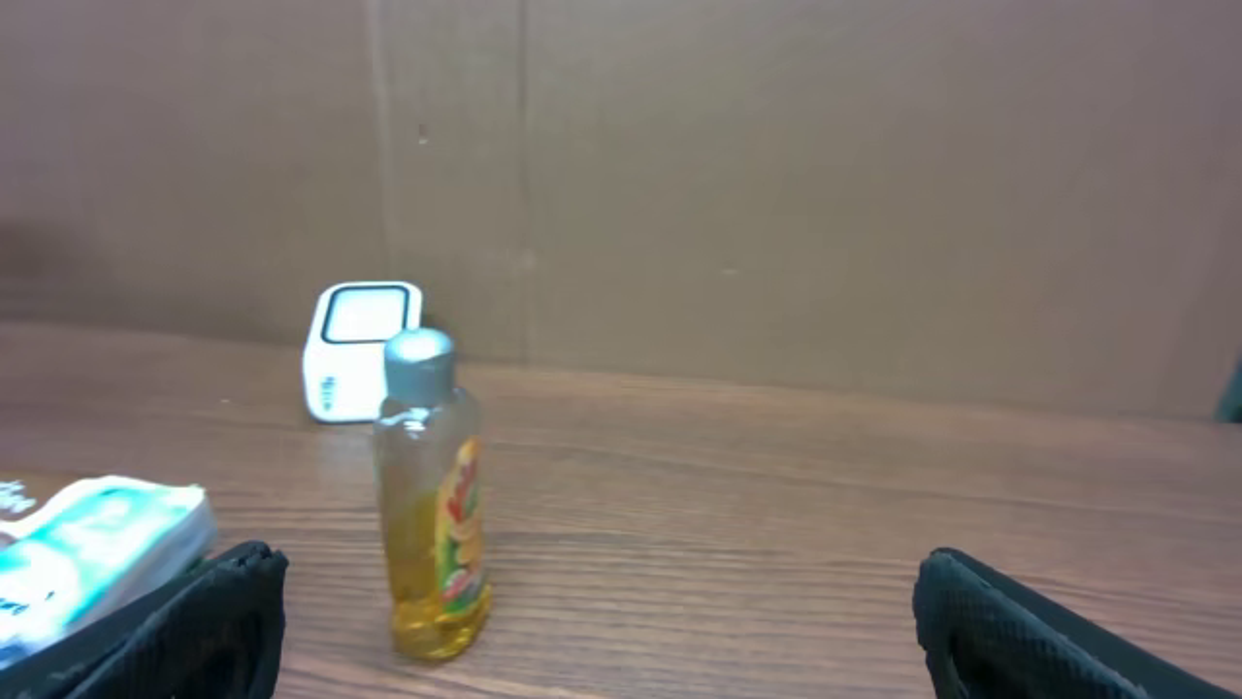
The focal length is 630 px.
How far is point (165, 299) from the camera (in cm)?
70.5
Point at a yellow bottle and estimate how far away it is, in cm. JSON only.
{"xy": [429, 420], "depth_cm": 28.0}
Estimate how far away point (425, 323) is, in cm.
66.4
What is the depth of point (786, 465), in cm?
49.8
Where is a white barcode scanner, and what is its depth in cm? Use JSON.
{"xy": [363, 309], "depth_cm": 56.3}
